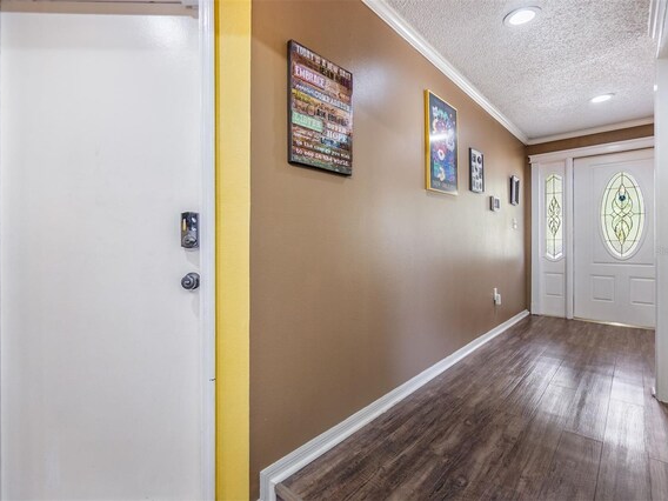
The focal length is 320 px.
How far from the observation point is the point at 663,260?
6.70ft

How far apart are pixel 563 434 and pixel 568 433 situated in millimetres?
32

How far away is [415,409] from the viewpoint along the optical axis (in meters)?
1.88

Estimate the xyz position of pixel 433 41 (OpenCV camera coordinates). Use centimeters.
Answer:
(68, -144, 225)

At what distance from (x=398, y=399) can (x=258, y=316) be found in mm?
1205

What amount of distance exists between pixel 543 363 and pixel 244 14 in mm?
3003

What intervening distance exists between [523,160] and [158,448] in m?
4.98

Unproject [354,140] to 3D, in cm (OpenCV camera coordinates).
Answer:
(10, -57, 167)

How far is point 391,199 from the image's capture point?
1.95 metres

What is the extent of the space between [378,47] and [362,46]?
17 centimetres

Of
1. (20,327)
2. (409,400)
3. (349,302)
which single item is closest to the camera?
(20,327)

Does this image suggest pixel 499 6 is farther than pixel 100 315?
Yes

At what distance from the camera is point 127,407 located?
3.77 ft

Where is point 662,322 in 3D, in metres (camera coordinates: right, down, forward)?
(2.02, 0.45, 2.07)

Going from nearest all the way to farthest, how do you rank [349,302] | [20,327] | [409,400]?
[20,327]
[349,302]
[409,400]

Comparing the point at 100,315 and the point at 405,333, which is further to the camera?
the point at 405,333

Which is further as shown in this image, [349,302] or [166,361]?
[349,302]

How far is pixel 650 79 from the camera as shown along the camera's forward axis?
2857 millimetres

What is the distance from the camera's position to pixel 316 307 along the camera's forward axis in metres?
1.46

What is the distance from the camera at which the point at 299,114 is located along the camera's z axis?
4.43 feet

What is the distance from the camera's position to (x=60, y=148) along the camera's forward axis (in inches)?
44.0

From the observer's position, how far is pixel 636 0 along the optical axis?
75.4 inches

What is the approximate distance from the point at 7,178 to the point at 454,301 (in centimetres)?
272
